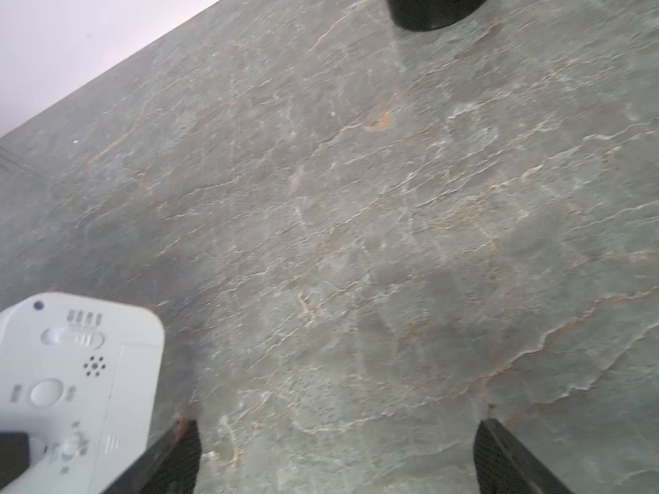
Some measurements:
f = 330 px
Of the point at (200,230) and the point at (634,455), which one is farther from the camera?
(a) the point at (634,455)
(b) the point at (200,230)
b
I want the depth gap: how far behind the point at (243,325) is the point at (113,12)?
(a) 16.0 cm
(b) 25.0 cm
b
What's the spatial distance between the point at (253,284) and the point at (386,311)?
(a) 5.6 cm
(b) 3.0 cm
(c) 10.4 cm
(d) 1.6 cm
c
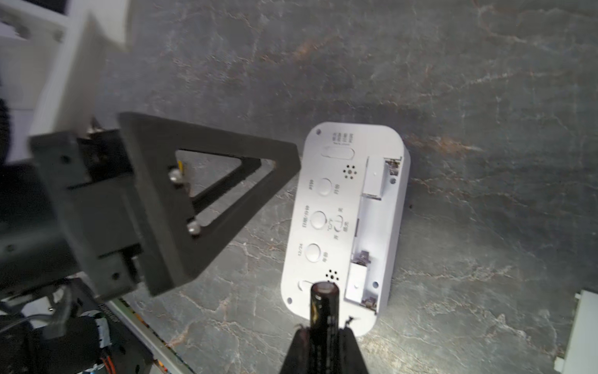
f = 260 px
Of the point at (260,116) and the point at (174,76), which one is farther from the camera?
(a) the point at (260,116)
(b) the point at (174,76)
b
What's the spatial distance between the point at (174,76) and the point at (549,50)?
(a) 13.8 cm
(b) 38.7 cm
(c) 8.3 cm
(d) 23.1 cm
b
